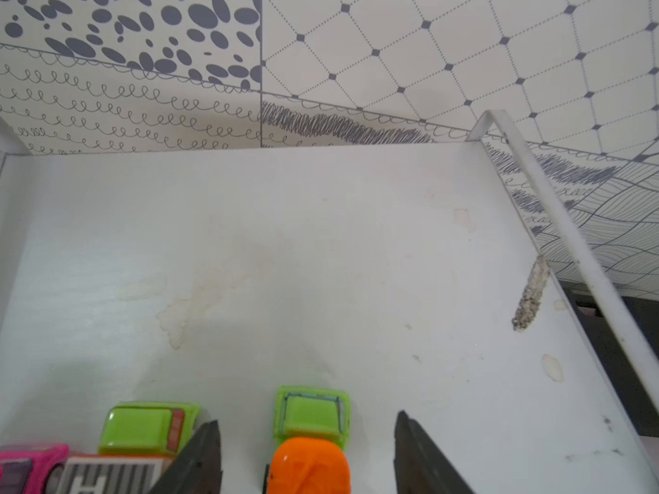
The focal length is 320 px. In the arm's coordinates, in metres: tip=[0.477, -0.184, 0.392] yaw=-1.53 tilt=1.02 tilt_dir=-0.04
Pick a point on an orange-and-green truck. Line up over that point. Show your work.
Orange-and-green truck: at (308, 476)
Going straight down, the gripper lands at: (306, 441)
Offset right in the image ≈ 0.001 m
Offset up in the image ≈ -0.009 m
Image right, in the arm's axes = (cos(yaw), sin(yaw)) = (cos(-1.53), sin(-1.53)) = (0.041, -0.999)
Image up, in the arm's axes = (-sin(yaw), cos(yaw)) = (0.999, 0.041)
Move = offset right × image right + offset up × image up = 0.001 × (0.041, -0.999) + (-0.009) × (0.999, 0.041) = (-0.009, -0.001) m
Goal = tip + move = (0.477, -0.184) + (-0.009, -0.001) = (0.468, -0.185) m
Distance to move = √((-0.009)² + (-0.001)²) = 0.009 m
Lined up to begin with (within 0.02 m)? 0.009 < 0.02, so yes
